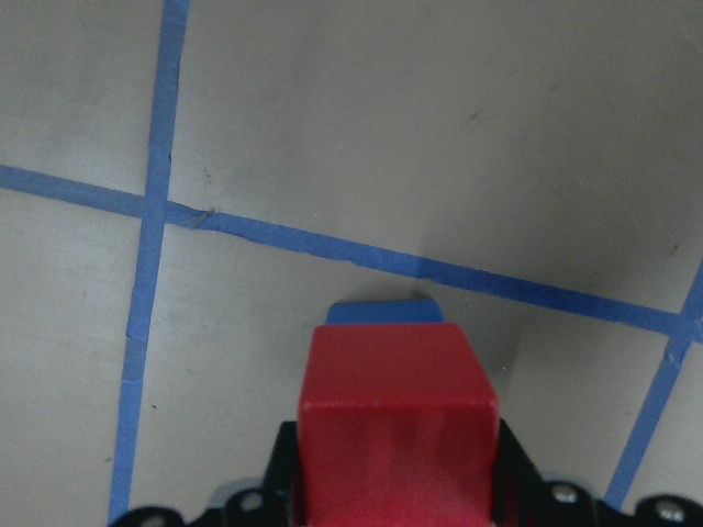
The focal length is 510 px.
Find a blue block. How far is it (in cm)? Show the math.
Pixel: (379, 313)
Opposite edges: (327, 312), (439, 309)
Span in the image = sqrt((439 - 327)^2 + (312 - 309)^2) = 112 px
Physical span: about 4.7 cm
Depth = focal length * physical span / span in the image = 510 * 4.7 / 112 = 21.4 cm
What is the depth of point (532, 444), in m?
0.240
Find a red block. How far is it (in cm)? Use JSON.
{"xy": [395, 417], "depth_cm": 13.1}
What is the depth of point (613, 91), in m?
0.199
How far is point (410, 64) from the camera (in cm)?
20.0
